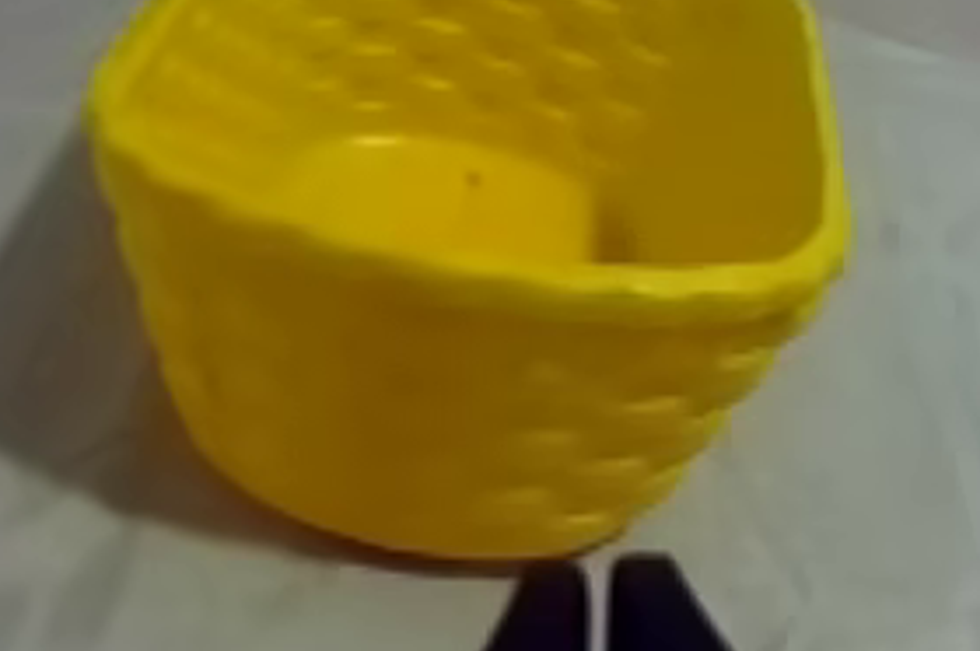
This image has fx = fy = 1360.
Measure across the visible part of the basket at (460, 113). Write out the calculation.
True span ≈ 17.7 cm
Opposite edges: (96, 83), (796, 330)
Span in the image = √((796 - 96)² + (330 - 83)²) = 742 px
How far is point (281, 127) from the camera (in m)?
0.475
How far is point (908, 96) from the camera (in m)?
0.659
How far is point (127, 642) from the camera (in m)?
0.320
